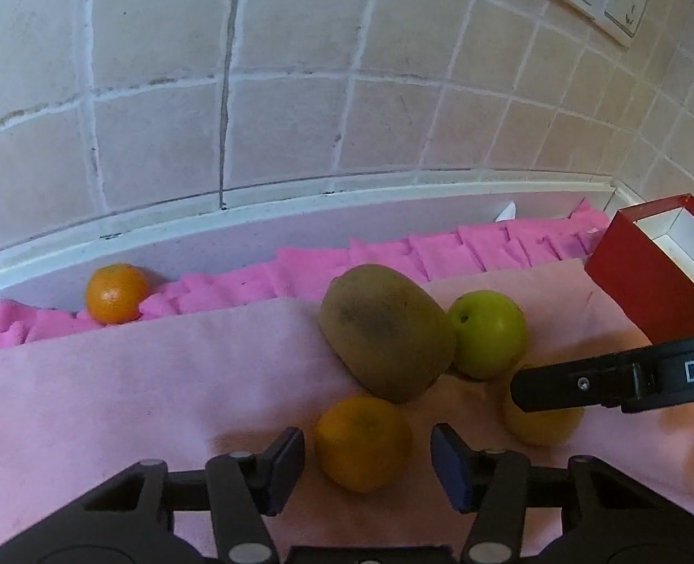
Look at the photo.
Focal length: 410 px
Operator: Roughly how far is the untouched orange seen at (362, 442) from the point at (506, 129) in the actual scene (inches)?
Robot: 11.7 inches
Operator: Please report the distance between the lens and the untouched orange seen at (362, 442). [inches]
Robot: 5.8 inches
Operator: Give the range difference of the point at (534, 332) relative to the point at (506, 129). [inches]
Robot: -3.4 inches
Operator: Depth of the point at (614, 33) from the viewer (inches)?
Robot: 11.1 inches
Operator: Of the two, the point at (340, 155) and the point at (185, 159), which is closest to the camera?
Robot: the point at (185, 159)
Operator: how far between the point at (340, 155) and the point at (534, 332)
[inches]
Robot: 6.8 inches
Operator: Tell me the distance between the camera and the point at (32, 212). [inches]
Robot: 7.1 inches
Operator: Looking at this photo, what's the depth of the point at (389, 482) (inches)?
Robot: 6.2 inches
